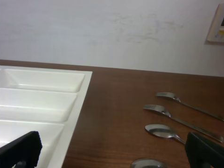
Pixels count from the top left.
**Question:** Distance, point 154,129 to the container at pixel 24,101?
**Answer:** Approx. 316 mm

**Question:** Measure how far point 169,157 and point 70,159 are from each other.
**Answer:** Approx. 179 mm

**Question:** For the log: distance between point 33,143 and point 217,79?
**Answer:** Approx. 689 mm

**Question:** Distance, point 33,58 to point 98,104?
**Answer:** Approx. 396 mm

